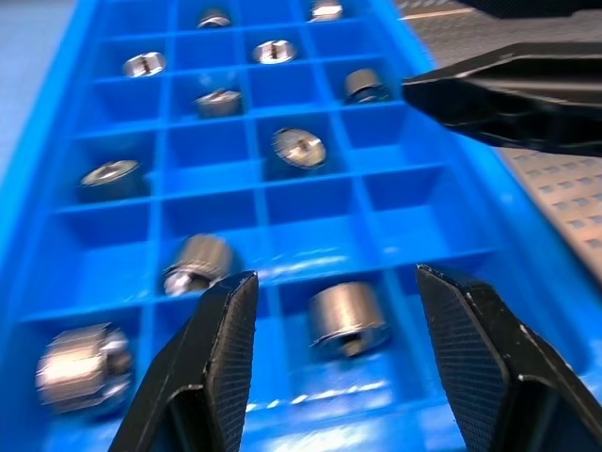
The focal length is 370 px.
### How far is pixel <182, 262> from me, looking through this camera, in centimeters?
Around 16.1cm.

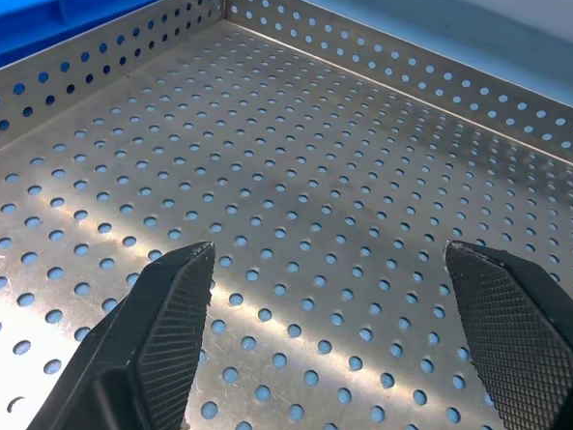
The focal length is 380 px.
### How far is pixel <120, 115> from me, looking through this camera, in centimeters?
Around 26.3cm.

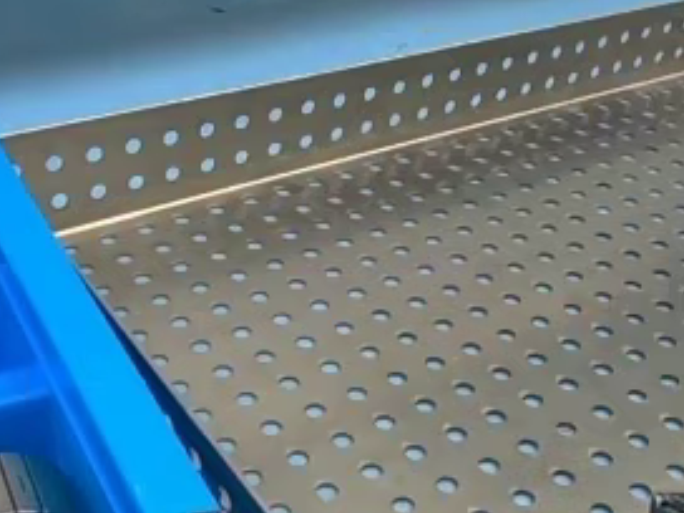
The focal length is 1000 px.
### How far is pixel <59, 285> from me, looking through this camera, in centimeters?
Around 23.8cm.

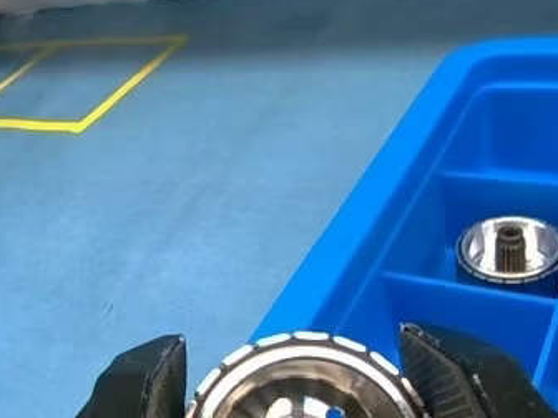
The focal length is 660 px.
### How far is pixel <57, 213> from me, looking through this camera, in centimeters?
Around 41.3cm.

